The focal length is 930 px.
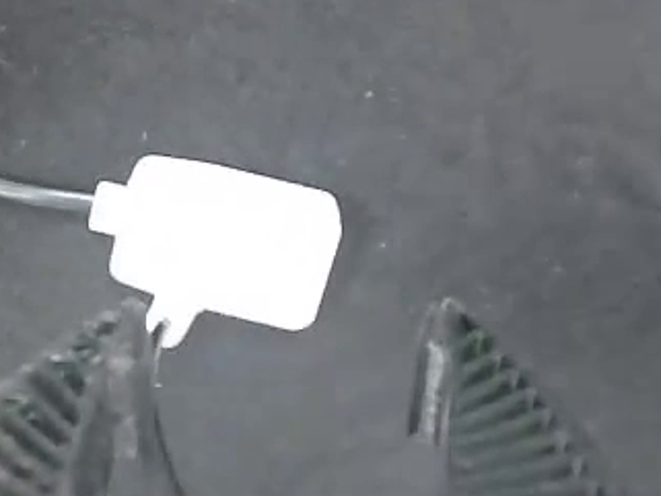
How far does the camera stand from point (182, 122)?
0.708ft

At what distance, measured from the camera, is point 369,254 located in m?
0.234

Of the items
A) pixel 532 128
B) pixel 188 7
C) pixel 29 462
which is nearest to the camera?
pixel 29 462

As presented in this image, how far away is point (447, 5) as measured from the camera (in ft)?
0.703

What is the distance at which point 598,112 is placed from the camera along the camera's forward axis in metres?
0.228

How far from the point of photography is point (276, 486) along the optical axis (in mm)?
255

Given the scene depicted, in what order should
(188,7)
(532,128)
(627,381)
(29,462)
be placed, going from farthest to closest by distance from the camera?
(627,381)
(532,128)
(188,7)
(29,462)

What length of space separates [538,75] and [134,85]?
94 millimetres

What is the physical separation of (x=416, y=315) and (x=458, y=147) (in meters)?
0.045

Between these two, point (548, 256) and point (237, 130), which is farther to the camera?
point (548, 256)

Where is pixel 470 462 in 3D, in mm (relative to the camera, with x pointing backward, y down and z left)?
(-99, 22, -14)

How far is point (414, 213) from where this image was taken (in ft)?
0.759

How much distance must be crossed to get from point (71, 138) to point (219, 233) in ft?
0.140

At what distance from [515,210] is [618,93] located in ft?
0.117

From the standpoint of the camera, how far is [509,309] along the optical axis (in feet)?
0.802

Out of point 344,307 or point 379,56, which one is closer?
point 379,56

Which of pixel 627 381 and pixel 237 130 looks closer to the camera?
pixel 237 130

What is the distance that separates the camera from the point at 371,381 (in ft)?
0.809

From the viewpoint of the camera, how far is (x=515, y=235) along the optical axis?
0.778ft

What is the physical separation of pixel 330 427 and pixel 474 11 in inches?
4.39

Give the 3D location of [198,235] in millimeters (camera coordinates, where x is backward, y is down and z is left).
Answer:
(-209, -3, 30)

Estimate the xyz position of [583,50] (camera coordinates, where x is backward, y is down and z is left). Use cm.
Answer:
(-22.2, -4.6, -5.8)
